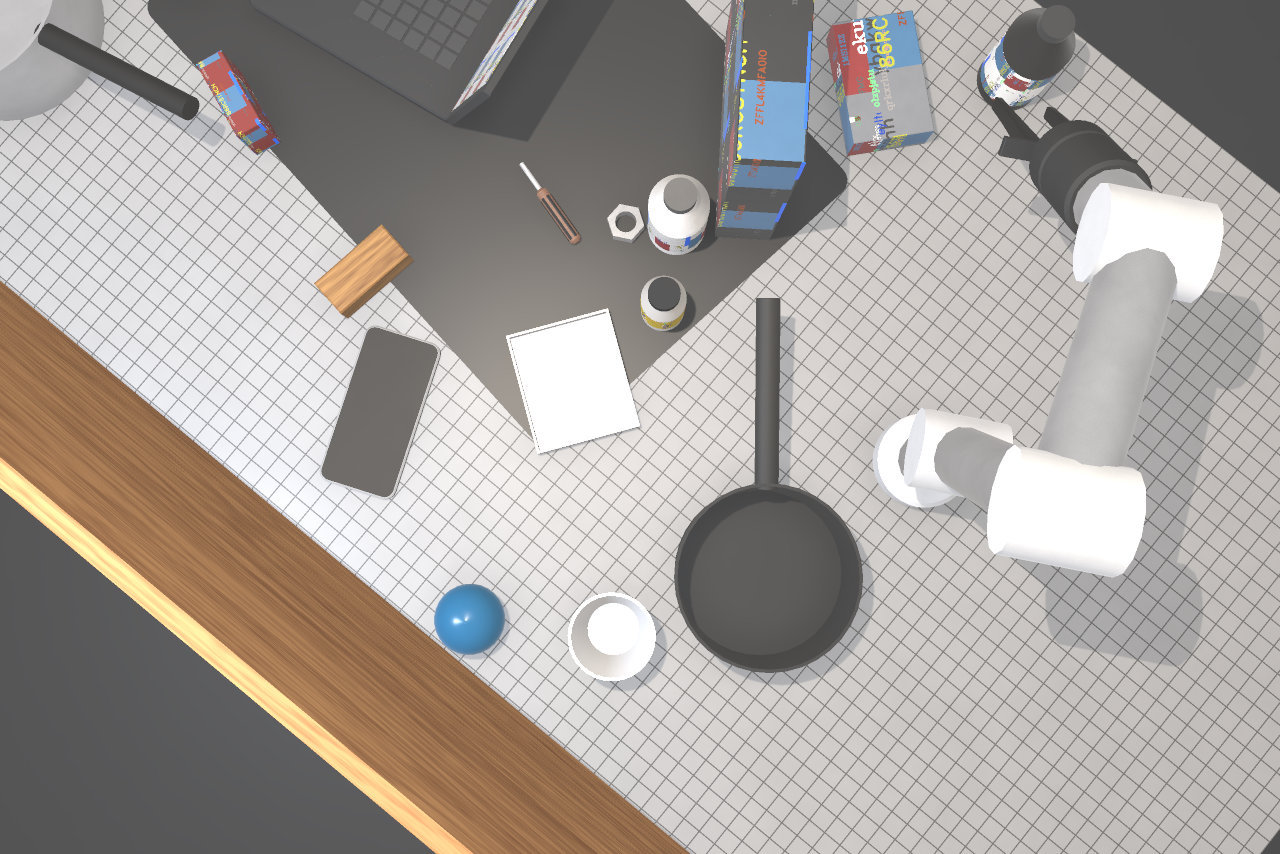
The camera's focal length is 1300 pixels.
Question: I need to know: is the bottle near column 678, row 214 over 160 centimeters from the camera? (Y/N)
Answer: N

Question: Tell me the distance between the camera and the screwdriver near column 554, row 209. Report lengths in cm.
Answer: around 127 centimeters

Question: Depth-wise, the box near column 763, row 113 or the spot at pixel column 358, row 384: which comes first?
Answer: the box near column 763, row 113

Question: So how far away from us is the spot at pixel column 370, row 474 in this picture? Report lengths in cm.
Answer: around 126 centimeters

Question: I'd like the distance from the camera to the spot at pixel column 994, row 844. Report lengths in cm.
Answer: around 125 centimeters

